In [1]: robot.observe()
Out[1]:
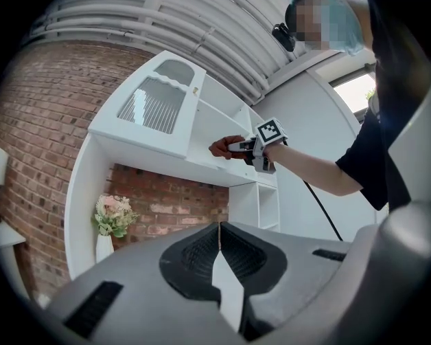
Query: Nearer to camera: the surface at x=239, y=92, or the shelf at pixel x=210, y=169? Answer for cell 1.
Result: The shelf at pixel x=210, y=169, by the look of it.
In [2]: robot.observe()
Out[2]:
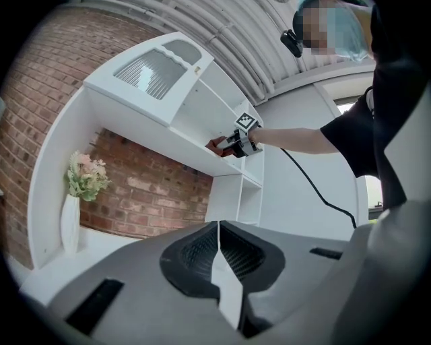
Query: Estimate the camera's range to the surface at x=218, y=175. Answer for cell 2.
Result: I'd estimate 25.9 inches.
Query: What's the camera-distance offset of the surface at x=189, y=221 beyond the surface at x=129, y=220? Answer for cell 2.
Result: That's about 9.3 inches.
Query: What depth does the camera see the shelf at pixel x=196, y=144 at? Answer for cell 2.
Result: Roughly 13.6 inches from the viewpoint.
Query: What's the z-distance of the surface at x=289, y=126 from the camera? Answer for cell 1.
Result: Its depth is about 40.2 inches.
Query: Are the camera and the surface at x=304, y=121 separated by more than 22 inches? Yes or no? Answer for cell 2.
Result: Yes.
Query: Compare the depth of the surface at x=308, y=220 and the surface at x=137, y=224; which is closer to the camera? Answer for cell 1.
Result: Should be the surface at x=137, y=224.
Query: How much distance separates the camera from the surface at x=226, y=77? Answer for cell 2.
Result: 22.8 inches, roughly.
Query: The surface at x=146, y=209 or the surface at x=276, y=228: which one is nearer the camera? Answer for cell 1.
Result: Pretty sure it's the surface at x=146, y=209.
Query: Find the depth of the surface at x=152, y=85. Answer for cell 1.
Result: Looks like 11.6 inches.
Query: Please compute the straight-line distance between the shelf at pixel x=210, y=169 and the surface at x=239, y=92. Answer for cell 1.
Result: Best guess: 54.2 inches.
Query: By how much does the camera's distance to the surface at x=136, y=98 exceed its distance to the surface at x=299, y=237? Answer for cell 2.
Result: Around 5.6 inches deeper.
